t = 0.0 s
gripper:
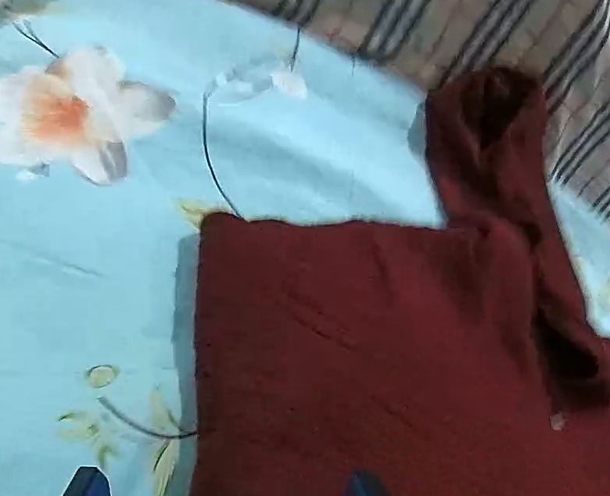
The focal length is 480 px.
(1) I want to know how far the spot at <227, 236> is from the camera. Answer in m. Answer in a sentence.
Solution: It's 0.211 meters away.
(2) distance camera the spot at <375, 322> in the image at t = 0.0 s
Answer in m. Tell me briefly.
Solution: Maybe 0.217 meters.
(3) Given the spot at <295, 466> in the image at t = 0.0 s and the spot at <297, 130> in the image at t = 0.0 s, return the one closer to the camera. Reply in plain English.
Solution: The spot at <295, 466> in the image at t = 0.0 s, it seems.
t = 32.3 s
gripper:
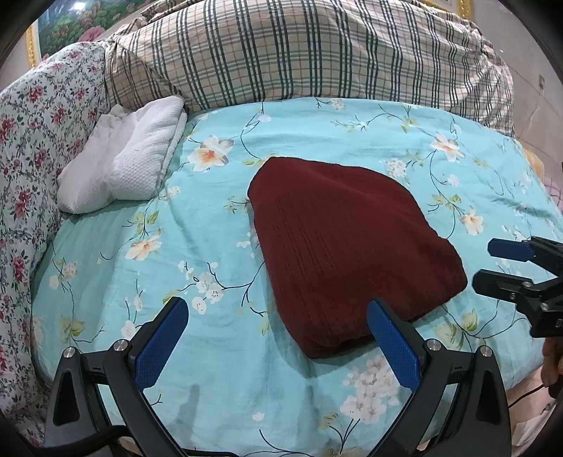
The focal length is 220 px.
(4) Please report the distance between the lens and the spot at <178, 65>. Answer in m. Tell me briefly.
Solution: Roughly 0.386 meters.
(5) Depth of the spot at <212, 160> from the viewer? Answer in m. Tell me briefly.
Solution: Maybe 0.418 meters.
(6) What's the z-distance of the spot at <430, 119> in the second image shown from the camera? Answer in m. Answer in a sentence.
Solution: It's roughly 0.427 meters from the lens.
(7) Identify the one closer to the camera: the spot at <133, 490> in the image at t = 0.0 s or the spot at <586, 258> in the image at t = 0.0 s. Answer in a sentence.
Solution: The spot at <133, 490> in the image at t = 0.0 s is closer to the camera.
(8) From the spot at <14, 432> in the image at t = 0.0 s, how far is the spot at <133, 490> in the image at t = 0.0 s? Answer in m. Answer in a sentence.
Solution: My estimate is 0.043 meters.
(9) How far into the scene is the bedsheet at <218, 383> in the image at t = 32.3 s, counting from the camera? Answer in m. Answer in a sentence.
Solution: The depth is 0.184 meters.
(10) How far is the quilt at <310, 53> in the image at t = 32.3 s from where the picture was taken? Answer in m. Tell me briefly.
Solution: Approximately 0.401 meters.
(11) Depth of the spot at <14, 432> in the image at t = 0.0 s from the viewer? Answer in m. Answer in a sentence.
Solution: I'd estimate 0.120 meters.
